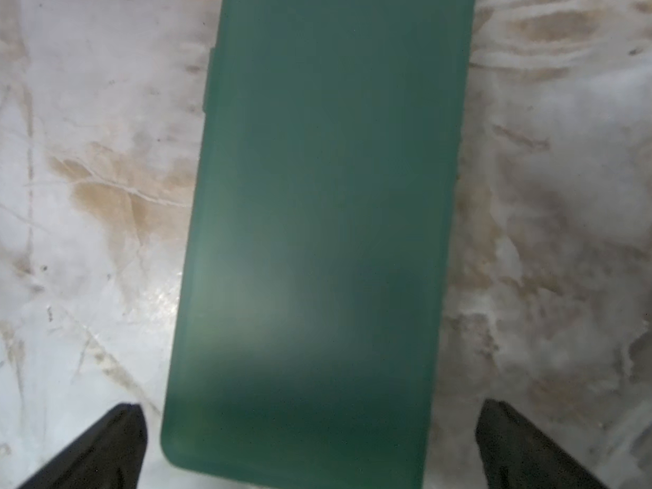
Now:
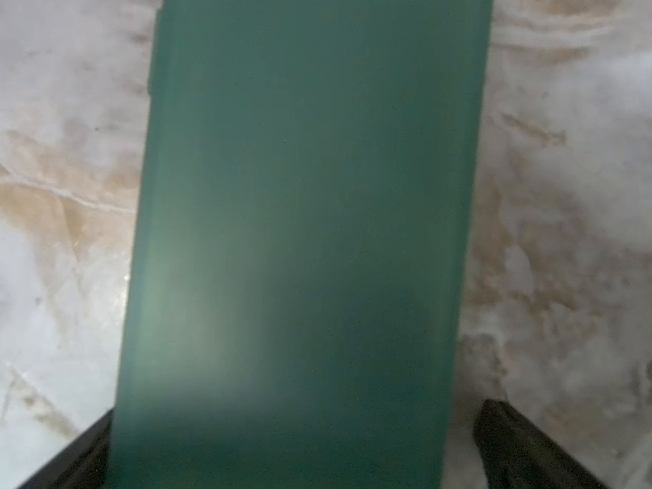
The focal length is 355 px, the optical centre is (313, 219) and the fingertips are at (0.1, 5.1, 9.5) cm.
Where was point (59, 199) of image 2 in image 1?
[128, 195]
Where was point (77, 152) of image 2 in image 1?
[143, 158]
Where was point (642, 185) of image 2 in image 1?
[621, 185]
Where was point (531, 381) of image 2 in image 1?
[521, 357]
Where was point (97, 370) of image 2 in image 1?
[154, 334]
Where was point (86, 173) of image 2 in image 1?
[149, 175]
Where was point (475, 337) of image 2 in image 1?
[470, 316]
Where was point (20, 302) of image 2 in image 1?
[95, 277]
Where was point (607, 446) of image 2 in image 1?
[593, 418]
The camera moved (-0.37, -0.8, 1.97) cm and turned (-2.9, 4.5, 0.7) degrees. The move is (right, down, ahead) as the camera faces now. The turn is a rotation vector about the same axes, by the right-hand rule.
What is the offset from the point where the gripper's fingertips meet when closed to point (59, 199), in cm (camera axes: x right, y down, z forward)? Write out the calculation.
Match in image 1: (128, 195)
Lens distortion: small
Without the rotation = (128, 195) rotated by (2.9, -4.5, -0.7) degrees = (90, 178)
Disparity in x = 90 - 59 = 31 px
Pixels from centre = 90 - 313 = -223 px
Depth = (focal length · move right - pixels from centre · move ahead) / disparity = (355 · (-0.37) - (-223) · 1.97) / 31 = (-131.35 - (-439.31)) / 31 = 307.96 / 31 = 9.9 cm
Right of the camera = (x - centre x) · depth / focal length = (59 - 313) · 9.9 / 355 = -7.1 cm
Down from the camera = (y - centre y) · depth / focal length = (199 - 219) · 9.9 / 355 = -0.6 cm
Offset = (right, down, depth) - fingertips = (-7.1, -0.6, 9.9) - (0.1, 5.1, 9.5) = (-7.2, -5.7, 0.4) cm
Would the fingertips close on that exact spot? no
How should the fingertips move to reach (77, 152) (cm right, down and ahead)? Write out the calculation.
Match in image 1: (143, 158)
Lens distortion: small
Without the rotation = (143, 158) rotated by (2.9, -4.5, -0.7) degrees = (104, 139)
Disparity in x = 104 - 77 = 27 px
Pixels from centre = 104 - 313 = -209 px
Depth = (focal length · move right - pixels from centre · move ahead) / disparity = (355 · (-0.37) - (-209) · 1.97) / 27 = (-131.35 - (-411.73)) / 27 = 280.38 / 27 = 10.4 cm
Right of the camera ≈ -6.9 cm
Down from the camera ≈ -1.8 cm
Offset = (right, down, depth) - fingertips = (-6.9, -1.8, 10.4) - (0.1, 5.1, 9.5) = (-7.0, -6.9, 0.9) cm
Would the fingertips close on that exact spot? no
